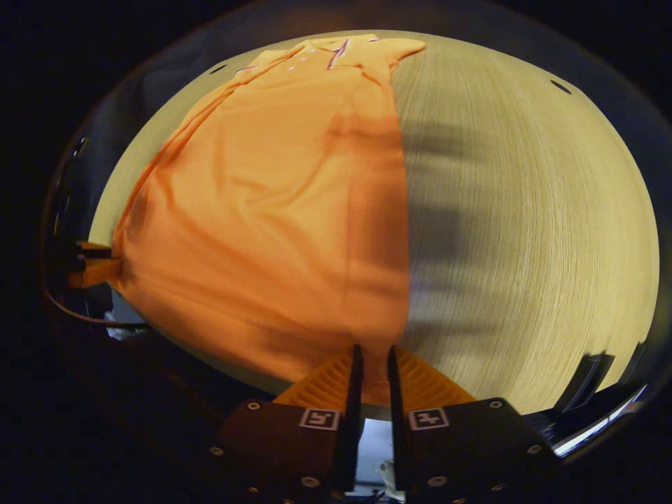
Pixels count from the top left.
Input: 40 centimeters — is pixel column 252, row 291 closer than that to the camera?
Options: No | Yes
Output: Yes
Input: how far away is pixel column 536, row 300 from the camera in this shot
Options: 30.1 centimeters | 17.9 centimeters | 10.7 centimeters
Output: 10.7 centimeters
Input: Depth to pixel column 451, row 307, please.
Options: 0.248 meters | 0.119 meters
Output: 0.119 meters
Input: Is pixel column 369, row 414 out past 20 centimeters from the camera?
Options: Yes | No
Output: No
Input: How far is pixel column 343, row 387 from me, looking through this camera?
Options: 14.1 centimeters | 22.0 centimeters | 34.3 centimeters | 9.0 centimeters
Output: 9.0 centimeters
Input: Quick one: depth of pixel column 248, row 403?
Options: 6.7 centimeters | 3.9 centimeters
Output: 6.7 centimeters
